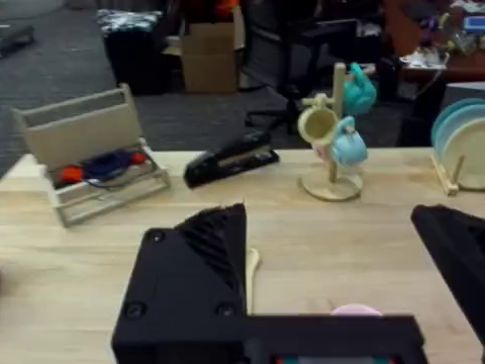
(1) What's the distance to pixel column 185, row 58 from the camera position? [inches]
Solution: 122.5 inches
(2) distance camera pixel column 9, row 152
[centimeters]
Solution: 243.2 centimeters
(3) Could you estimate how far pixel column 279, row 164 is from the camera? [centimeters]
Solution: 69.6 centimeters
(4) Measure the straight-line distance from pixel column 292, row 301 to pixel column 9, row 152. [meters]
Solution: 2.564 meters
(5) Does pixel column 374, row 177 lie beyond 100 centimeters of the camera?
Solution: no
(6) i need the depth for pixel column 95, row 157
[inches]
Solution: 25.5 inches
